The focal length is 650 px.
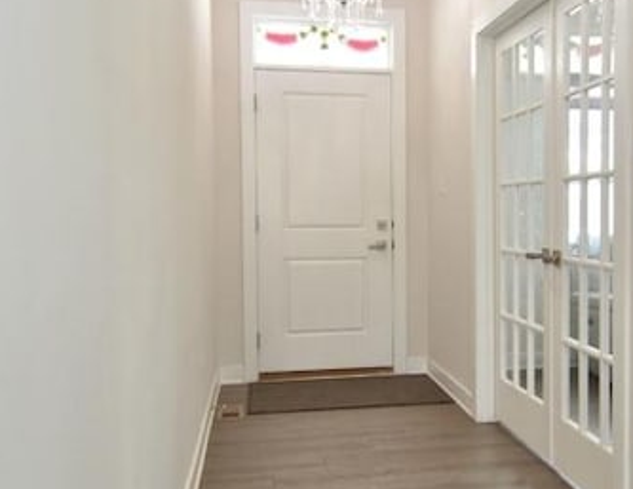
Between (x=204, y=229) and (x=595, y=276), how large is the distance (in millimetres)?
2080

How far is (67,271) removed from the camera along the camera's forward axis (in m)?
1.02

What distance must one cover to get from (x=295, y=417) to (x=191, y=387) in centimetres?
111

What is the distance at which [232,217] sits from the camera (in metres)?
4.45

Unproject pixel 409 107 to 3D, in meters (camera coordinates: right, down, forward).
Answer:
(0.66, -0.96, 4.48)

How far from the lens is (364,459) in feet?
9.79

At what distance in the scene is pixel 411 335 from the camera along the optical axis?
15.0 feet

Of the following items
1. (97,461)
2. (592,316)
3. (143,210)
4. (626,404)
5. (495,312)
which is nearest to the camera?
(97,461)

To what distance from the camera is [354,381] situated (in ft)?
14.2

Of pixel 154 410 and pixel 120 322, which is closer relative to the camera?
pixel 120 322

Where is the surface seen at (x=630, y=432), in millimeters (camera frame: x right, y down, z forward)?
(1013, 608, 1985)

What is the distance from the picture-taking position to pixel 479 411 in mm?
3415

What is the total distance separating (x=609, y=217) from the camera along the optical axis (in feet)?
7.37

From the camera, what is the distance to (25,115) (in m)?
0.86

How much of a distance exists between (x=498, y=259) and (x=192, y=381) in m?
1.65

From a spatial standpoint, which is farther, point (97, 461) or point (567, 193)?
point (567, 193)

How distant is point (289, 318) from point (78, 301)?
3502mm

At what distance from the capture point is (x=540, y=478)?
105 inches

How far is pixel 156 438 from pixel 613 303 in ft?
5.04

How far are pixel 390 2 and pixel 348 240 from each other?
5.48 feet

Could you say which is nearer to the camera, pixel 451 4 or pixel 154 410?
pixel 154 410

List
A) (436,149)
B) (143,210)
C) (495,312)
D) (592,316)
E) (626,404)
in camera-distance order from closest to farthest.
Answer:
(143,210) < (626,404) < (592,316) < (495,312) < (436,149)

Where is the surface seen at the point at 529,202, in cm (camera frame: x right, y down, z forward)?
(101, -20, 295)
